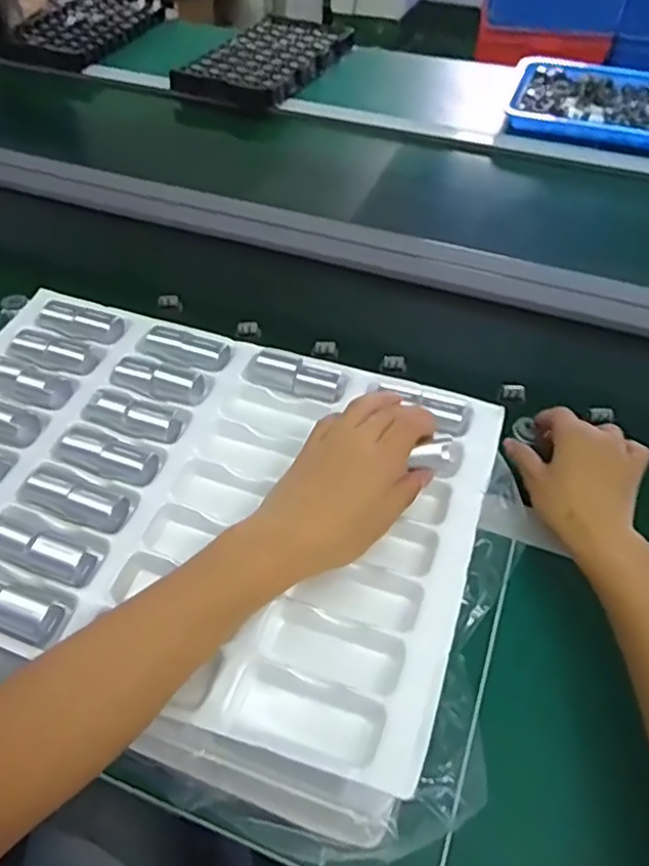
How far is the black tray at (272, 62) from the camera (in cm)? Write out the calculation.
Endpoints: (171, 89), (353, 31)
Physical size ≈ 36.8 cm
Size in pixels = √((353 - 171)² + (89 - 31)²) = 191 px
Focal length ≈ 640 px
Distance from the camera = focal length · physical size / size in pixels = 640 · 36.8 / 191 = 123.3 cm
